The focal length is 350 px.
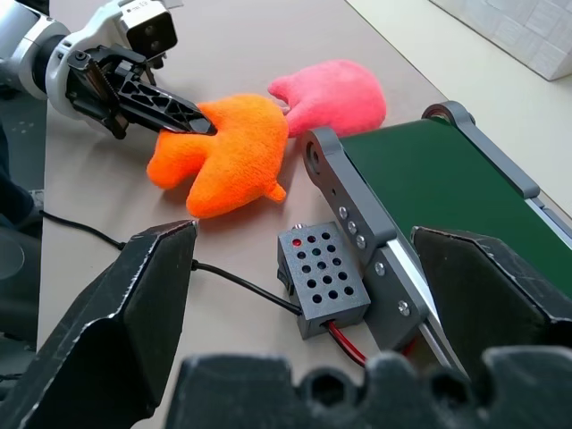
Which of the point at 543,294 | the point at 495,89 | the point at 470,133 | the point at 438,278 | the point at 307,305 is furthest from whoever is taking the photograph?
the point at 495,89

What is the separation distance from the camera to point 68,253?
0.795ft

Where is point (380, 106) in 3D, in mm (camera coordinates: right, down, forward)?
(85, -92, 303)

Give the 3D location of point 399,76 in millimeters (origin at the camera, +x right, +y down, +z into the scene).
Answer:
(140, -162, 414)

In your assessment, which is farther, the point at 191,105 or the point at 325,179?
the point at 191,105

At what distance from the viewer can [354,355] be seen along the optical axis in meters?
0.200

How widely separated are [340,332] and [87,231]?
190 mm

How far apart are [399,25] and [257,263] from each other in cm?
42.5

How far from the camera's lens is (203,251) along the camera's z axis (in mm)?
246

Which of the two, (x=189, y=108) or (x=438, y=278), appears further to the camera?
(x=189, y=108)

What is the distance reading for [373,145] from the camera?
0.229 metres

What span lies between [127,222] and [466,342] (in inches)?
9.42

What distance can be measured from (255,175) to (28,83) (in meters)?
0.193

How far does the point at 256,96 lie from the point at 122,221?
0.453 ft

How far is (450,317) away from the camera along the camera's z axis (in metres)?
0.086

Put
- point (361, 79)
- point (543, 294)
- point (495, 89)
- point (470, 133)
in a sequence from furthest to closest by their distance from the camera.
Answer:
point (495, 89) > point (361, 79) > point (470, 133) > point (543, 294)

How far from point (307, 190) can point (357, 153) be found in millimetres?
71

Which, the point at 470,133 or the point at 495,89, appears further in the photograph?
the point at 495,89

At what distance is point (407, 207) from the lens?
0.196 metres

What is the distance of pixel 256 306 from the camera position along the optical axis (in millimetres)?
226

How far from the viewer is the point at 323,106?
0.928 ft

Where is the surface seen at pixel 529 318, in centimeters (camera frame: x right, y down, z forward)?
(4.4, 1.9, 6.1)

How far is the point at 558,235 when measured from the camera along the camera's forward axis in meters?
0.186
